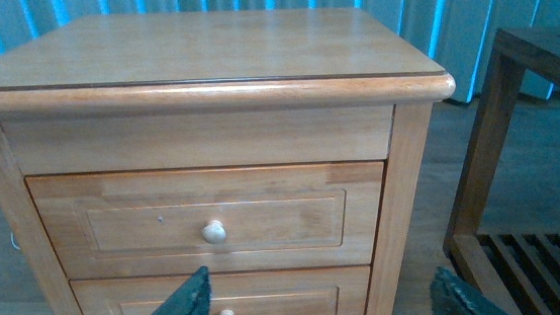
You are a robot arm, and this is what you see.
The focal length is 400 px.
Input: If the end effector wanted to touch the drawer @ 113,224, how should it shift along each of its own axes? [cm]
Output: 19 cm to the left, 19 cm down, 28 cm forward.
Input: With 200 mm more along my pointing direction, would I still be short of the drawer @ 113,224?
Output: Yes.
